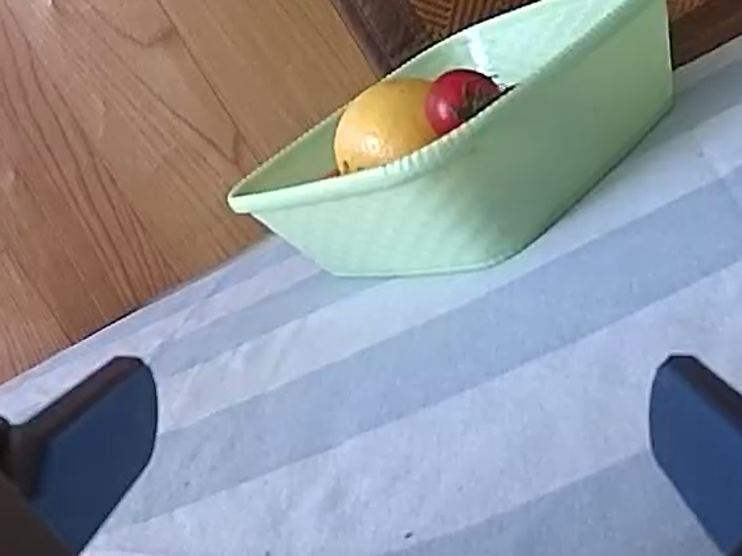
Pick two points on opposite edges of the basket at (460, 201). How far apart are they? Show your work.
Real size ≈ 17.8 cm
Edge pixels: (309, 258), (669, 22)
Size in the image = √((669 − 309)² + (258 − 22)²) = 430 px
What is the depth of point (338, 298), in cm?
40.4
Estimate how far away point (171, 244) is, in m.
0.607
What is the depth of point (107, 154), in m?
0.593
